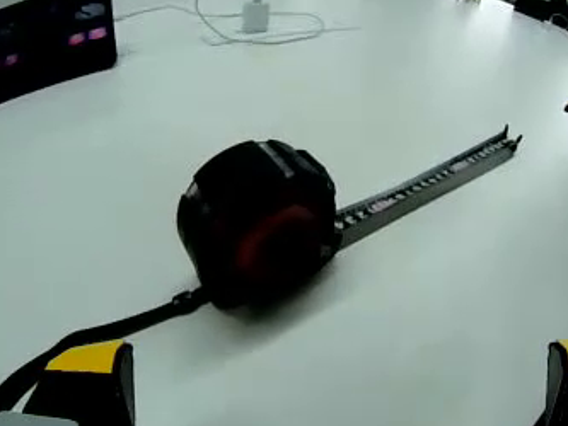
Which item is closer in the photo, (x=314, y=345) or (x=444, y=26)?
(x=314, y=345)

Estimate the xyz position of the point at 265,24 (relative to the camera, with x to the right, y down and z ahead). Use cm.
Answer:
(-4.2, -31.1, 54.7)

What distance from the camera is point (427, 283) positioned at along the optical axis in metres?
0.223

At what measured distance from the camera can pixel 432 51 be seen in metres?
0.567

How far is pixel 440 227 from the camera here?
0.851ft

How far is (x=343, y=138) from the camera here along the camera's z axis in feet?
1.115

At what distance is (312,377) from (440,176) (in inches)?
7.90

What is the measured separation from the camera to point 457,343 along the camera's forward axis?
0.625 feet

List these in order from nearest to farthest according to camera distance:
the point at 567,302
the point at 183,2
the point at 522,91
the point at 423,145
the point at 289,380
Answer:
the point at 289,380 < the point at 567,302 < the point at 423,145 < the point at 522,91 < the point at 183,2

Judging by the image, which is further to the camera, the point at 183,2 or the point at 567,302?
the point at 183,2

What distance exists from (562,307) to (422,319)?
0.116m

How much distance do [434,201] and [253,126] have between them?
0.185 m

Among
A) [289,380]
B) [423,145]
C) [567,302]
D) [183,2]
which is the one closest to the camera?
[289,380]

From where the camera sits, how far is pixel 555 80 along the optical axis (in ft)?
1.833

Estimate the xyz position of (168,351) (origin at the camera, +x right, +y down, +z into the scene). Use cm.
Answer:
(-6.8, 7.8, 18.7)

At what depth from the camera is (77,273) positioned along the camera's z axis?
219 millimetres

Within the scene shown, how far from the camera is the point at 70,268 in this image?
0.724 ft

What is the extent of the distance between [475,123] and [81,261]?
428 millimetres

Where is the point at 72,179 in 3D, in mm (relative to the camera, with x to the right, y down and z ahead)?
(-191, -25, 284)

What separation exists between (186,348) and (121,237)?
0.100 meters

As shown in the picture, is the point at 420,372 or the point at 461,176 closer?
the point at 420,372

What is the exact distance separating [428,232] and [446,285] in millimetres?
49

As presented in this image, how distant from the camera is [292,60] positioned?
1.572ft
